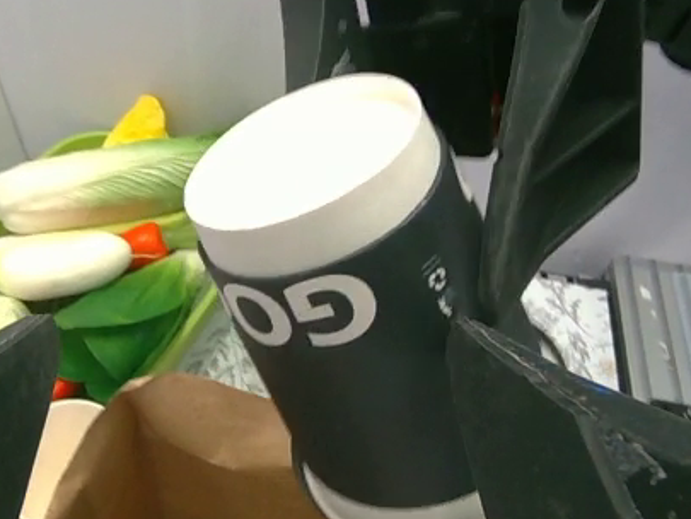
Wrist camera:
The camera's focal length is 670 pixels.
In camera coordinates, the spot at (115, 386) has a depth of 0.554 m.
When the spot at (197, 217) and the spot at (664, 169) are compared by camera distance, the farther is the spot at (664, 169).
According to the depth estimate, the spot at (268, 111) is 0.178 m from the camera.
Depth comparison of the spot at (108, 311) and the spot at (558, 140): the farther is the spot at (108, 311).
